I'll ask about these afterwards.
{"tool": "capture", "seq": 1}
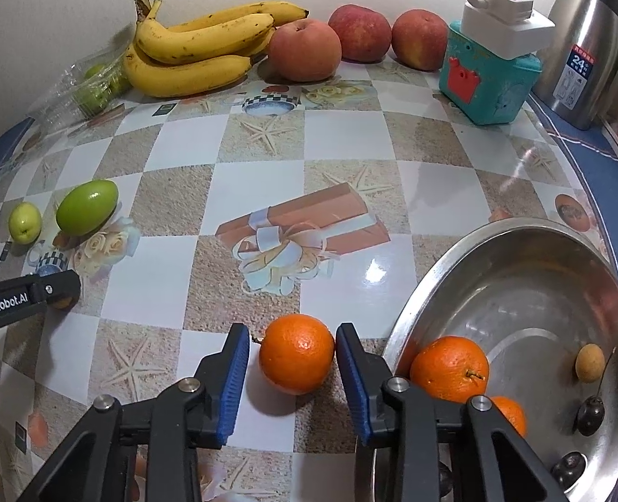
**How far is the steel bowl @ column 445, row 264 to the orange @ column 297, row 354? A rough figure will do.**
79 millimetres.

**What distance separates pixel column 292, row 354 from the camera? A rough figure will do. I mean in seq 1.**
108 millimetres.

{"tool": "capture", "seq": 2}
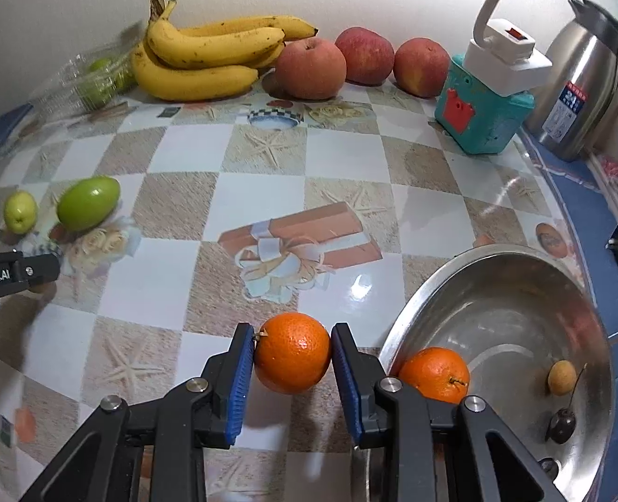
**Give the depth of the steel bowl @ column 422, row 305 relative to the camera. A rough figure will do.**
135 millimetres.

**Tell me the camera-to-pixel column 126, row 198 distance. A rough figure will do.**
193 millimetres.

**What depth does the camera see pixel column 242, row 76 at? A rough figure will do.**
247 millimetres.

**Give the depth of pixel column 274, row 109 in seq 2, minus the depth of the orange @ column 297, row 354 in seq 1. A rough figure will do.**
145 millimetres.

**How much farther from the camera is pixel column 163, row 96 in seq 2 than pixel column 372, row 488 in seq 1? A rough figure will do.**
168 millimetres.

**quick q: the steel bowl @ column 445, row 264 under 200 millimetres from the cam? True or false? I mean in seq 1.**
True.

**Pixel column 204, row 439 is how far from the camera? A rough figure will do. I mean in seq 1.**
61 millimetres.

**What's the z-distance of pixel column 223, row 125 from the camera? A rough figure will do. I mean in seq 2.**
236 millimetres.

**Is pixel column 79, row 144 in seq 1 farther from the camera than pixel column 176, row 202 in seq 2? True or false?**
True.

